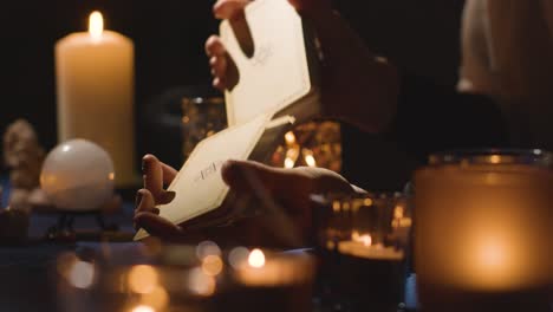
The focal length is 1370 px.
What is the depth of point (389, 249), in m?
0.812
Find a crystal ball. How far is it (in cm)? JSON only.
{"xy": [78, 176], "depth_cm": 111.3}
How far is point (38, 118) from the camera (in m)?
1.861
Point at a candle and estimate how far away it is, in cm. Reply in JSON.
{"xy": [98, 93], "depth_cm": 128.2}
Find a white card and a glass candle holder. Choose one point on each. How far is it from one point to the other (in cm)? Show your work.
White card: pixel (207, 171), depth ≈ 95.2 cm
Glass candle holder: pixel (311, 147), depth ≈ 112.2 cm
Difference across the image ≈ 7.9 cm
Depth difference = 112.2 − 95.2 = 17.0 cm
Total distance = √(difference across the image² + depth difference²) = √(7.9² + 17.0²) = 18.7 cm
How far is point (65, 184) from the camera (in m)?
1.114
